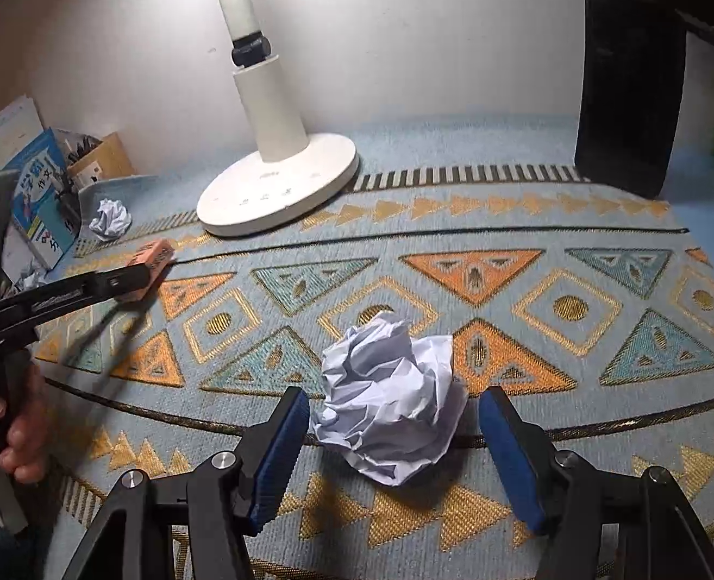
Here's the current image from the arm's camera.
Need depth of the crumpled white paper ball at (394, 400) from the camera. -> 9.4 cm
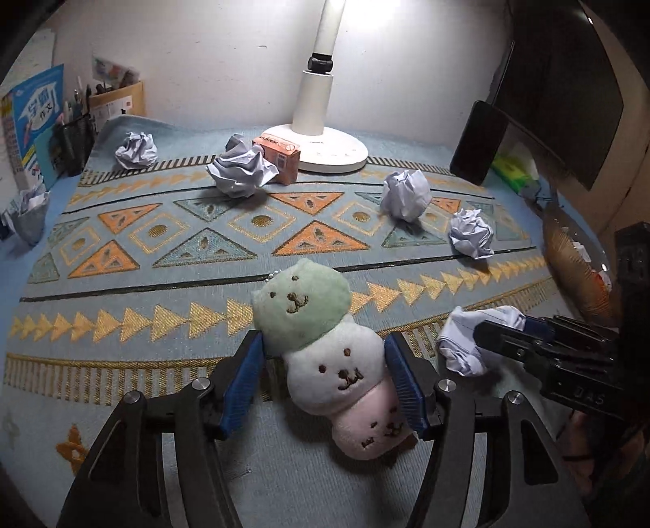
Need depth of the patterned mat at (163, 260) from the camera. -> 16.8 cm
